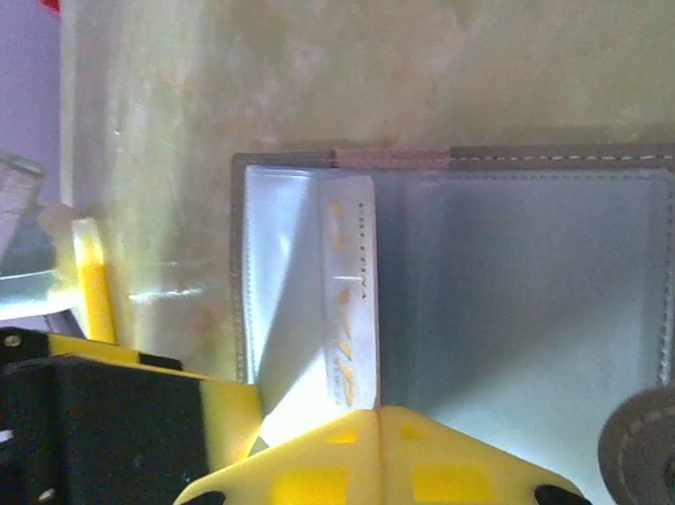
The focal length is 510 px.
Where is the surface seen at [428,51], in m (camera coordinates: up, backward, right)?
(0.048, -0.118, 0.022)

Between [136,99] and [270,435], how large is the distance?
209 millimetres

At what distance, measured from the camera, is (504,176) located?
10.3cm

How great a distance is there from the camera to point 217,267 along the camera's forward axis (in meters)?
0.219

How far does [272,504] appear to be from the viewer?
6.6 centimetres

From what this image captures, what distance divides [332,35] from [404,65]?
0.109ft

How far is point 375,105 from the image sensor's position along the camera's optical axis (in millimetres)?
134

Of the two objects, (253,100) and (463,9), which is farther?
(253,100)

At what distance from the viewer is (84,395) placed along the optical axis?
0.430 feet

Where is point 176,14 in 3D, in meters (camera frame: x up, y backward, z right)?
(0.112, -0.238, -0.075)

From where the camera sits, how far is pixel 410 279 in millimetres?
124

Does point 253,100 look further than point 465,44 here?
Yes

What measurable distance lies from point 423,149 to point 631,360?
6.5 centimetres

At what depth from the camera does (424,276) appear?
120 mm

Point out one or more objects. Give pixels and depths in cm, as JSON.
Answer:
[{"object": "card holder", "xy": [535, 301], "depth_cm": 9.8}, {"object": "pale credit card", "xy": [349, 301], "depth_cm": 12.2}]

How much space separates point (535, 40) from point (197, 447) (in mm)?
135

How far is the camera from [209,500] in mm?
64

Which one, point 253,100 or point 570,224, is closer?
point 570,224
